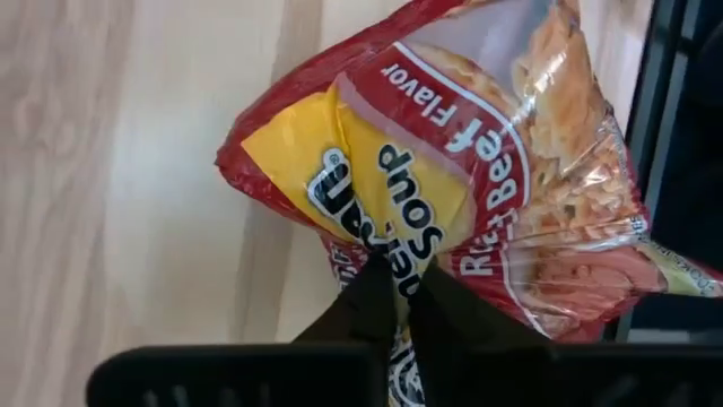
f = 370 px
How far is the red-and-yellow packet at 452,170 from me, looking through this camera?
roughly 94 millimetres
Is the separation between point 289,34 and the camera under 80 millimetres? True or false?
false
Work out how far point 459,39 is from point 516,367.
roughly 85 millimetres
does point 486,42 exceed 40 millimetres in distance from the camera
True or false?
true
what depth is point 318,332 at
roughly 61 millimetres
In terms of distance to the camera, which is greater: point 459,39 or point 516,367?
point 459,39
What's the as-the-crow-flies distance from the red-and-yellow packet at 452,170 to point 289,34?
roughly 86 millimetres
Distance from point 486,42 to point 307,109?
roughly 51 millimetres
